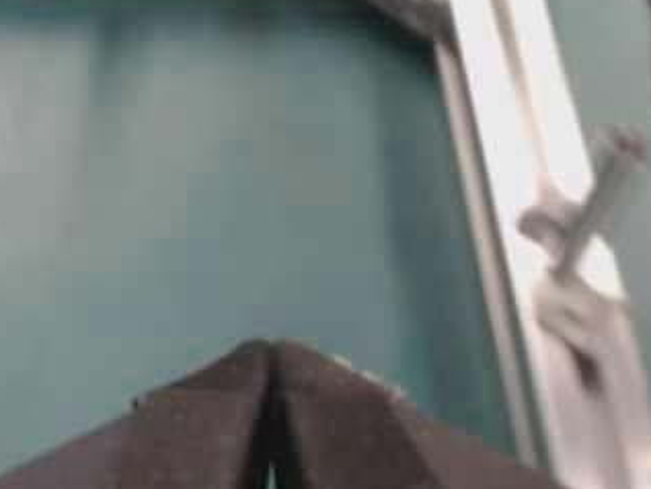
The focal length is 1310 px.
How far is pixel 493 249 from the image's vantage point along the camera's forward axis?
16.14 inches

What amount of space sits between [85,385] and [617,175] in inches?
6.21

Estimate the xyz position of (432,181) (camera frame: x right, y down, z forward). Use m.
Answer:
(0.035, -0.021, 0.442)

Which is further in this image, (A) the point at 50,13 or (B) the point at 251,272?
(A) the point at 50,13

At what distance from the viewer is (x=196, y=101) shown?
44.9 centimetres

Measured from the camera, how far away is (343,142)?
44.7 centimetres

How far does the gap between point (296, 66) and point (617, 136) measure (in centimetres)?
14.6

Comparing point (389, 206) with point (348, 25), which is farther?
point (348, 25)

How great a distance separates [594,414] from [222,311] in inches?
4.43

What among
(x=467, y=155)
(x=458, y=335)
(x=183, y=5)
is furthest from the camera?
(x=183, y=5)

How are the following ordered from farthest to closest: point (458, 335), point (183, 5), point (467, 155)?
point (183, 5) > point (467, 155) > point (458, 335)

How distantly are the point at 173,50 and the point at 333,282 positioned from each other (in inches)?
4.40

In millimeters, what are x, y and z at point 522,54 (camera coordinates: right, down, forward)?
(66, -64, 453)

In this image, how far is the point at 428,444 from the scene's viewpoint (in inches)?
4.07

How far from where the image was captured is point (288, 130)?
44.7 centimetres

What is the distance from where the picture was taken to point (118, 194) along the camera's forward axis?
417mm

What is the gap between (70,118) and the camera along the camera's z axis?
1.426 ft

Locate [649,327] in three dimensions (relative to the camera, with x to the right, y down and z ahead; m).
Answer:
(0.102, 0.026, 0.419)

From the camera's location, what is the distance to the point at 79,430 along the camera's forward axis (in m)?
0.361

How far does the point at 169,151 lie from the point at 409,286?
0.092 meters

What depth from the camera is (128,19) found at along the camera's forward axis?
46.9 centimetres

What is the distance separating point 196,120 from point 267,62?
4.0cm
